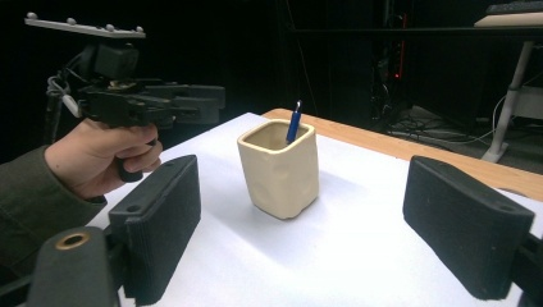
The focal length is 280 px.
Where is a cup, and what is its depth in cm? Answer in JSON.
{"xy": [279, 168], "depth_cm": 32.2}
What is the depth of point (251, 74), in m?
1.396
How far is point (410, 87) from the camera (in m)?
2.041
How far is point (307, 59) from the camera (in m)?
1.534
